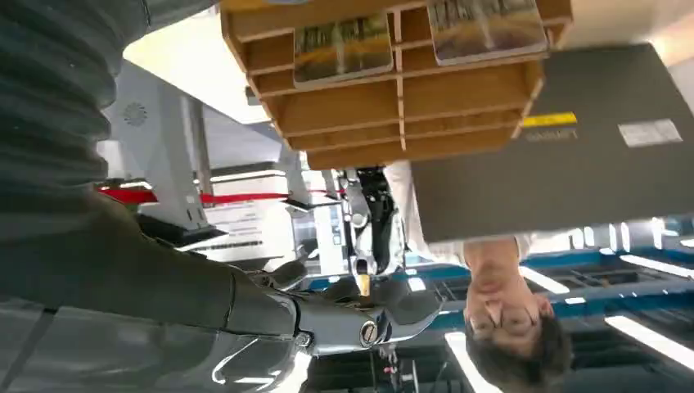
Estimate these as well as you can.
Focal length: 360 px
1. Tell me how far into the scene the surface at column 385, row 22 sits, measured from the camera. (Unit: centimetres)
19.7
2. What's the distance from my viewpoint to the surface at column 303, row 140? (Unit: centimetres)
32.6
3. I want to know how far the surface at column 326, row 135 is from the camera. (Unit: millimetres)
324
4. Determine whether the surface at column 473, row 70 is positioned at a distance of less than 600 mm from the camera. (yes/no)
yes
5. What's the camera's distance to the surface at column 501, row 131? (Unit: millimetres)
325
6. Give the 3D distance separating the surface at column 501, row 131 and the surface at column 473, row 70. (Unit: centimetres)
7.0
